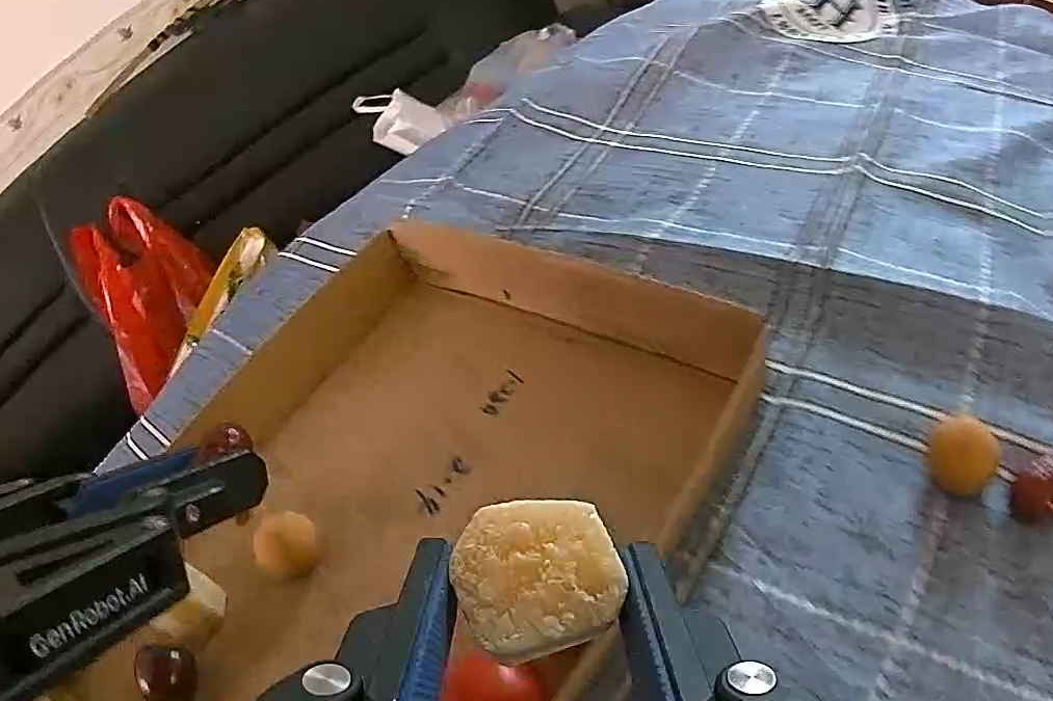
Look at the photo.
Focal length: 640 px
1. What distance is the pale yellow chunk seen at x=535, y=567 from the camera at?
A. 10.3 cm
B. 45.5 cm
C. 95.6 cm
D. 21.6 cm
A.
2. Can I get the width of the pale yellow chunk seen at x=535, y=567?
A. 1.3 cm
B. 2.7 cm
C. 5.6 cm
B.
